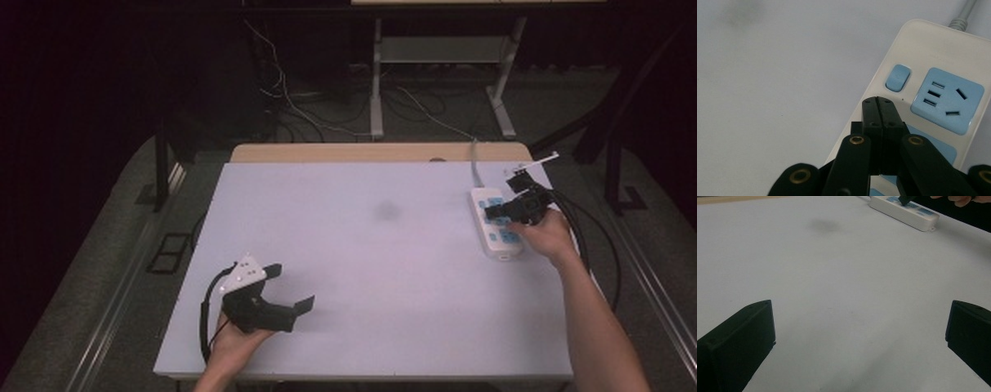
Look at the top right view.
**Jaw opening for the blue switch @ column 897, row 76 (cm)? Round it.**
1 centimeter

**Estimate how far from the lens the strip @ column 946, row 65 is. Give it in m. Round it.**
0.11 meters

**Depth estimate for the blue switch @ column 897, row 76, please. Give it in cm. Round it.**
12 centimeters

